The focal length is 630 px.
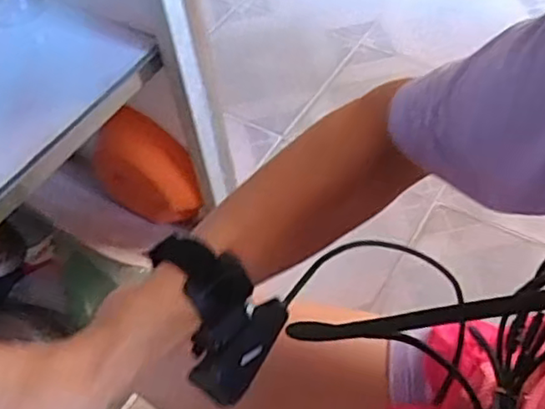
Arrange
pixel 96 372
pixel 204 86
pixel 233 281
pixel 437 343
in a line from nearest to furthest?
pixel 96 372 → pixel 233 281 → pixel 437 343 → pixel 204 86

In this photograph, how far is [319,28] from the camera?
140.1 cm

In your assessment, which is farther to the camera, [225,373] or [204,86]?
[204,86]

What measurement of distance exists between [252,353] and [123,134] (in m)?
0.558

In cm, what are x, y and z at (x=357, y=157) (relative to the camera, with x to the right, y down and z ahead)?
(5.2, -2.9, 37.9)

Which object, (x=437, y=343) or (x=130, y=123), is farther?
(x=130, y=123)

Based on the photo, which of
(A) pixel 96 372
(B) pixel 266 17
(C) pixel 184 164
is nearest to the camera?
(A) pixel 96 372

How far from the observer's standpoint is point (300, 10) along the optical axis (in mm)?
1428

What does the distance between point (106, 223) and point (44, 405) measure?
2.021 ft

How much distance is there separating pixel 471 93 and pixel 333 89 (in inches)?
38.97

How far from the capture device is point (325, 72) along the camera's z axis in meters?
1.415

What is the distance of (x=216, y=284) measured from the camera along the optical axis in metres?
0.348

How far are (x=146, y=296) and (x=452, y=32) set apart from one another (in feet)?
4.020

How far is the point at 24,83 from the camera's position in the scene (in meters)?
0.726

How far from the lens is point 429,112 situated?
34.7 centimetres

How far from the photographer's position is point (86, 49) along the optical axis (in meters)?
0.735

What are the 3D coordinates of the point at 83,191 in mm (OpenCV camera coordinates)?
(-288, -20, 968)

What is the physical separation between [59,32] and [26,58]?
0.050 meters

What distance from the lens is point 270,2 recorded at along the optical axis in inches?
59.59

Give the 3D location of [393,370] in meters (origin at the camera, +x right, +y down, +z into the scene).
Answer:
(0.096, 0.130, 0.491)

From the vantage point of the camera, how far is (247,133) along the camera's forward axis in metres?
1.227

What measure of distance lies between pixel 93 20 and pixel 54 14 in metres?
0.050

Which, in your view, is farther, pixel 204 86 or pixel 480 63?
pixel 204 86
